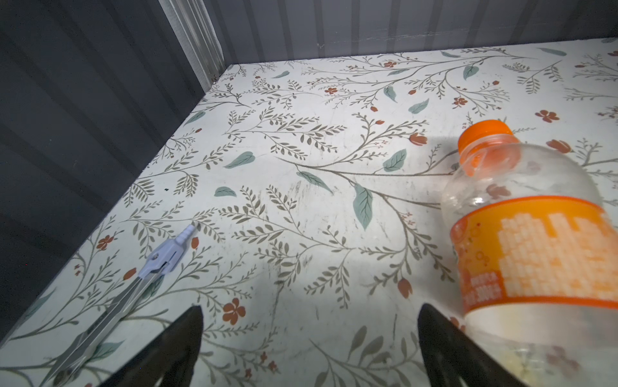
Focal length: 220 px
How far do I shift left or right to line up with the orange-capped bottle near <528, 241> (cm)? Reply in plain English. The left/right gap between the gripper fingers and the orange-capped bottle near <528, 241> measures 8.9 centimeters to the right.
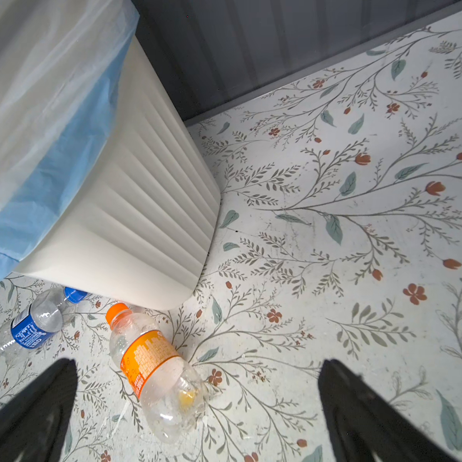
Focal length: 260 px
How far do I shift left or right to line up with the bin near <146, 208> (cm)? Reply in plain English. The left/right gap between the gripper fingers and the bin near <146, 208> measures 4.3 centimeters to the left.
